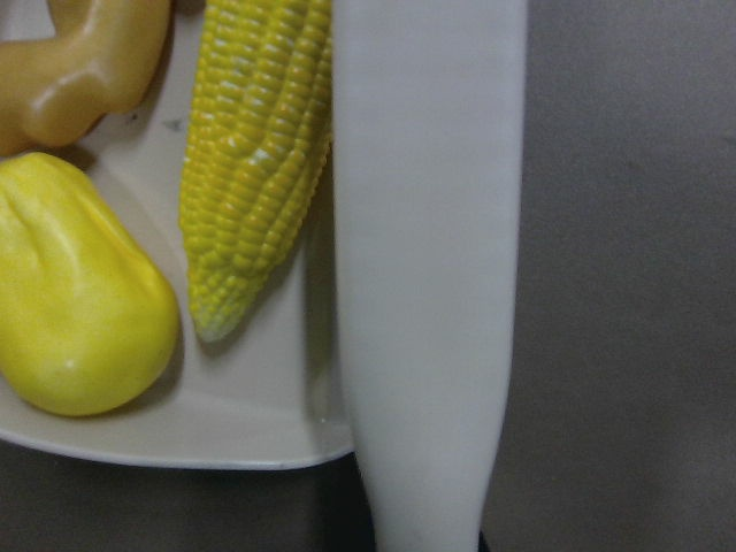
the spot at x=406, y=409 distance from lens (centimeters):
11
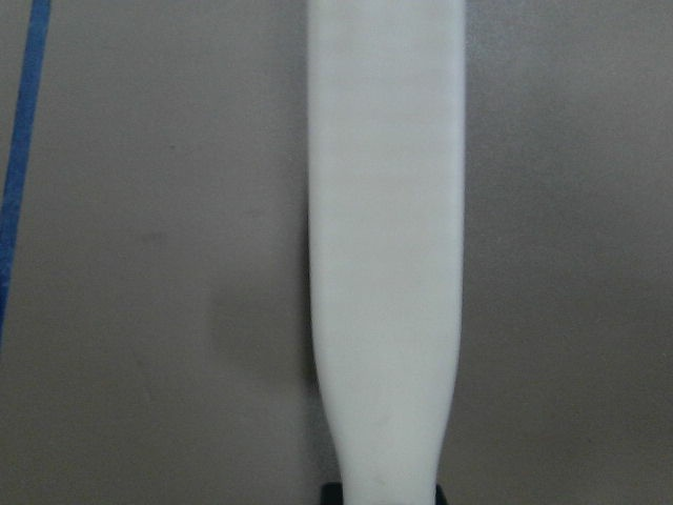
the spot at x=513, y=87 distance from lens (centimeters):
21
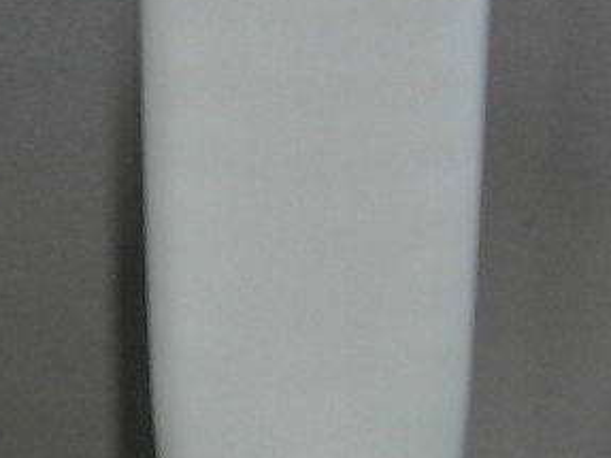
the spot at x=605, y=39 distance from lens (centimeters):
23
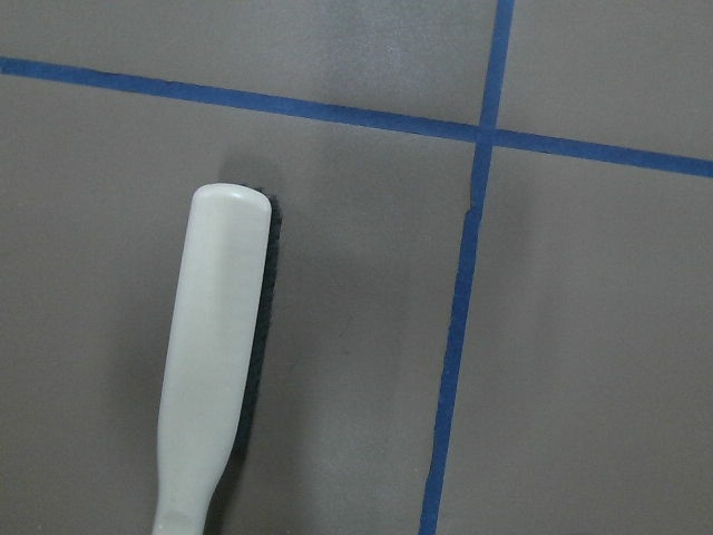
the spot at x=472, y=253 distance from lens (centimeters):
31
